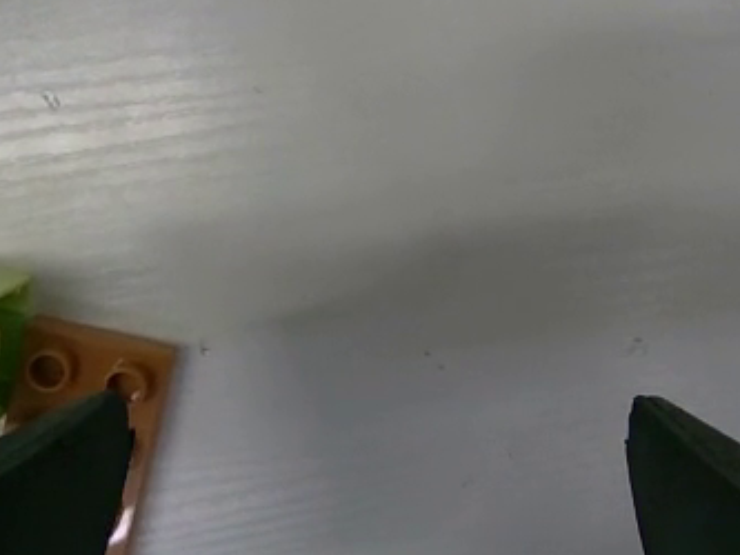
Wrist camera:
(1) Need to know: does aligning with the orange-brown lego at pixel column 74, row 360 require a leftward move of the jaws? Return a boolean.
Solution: true
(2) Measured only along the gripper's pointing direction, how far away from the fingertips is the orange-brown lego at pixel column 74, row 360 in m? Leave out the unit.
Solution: 0.027
